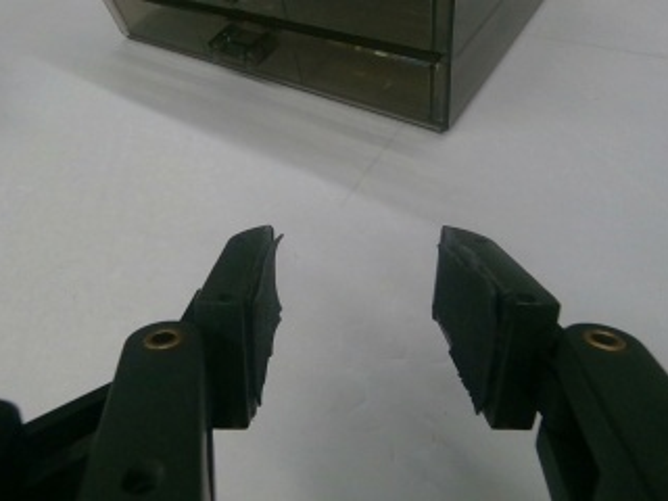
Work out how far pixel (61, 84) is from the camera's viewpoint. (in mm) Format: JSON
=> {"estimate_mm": 281}
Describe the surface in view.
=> It is a plain, pale surface that looks white or light grey.
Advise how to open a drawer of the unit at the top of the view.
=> Pull gently by its handle.
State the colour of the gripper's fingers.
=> The gripper's fingers are black or very dark grey.
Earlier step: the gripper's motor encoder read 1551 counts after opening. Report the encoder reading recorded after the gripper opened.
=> The encoder read 1551 counts after the gripper opened.
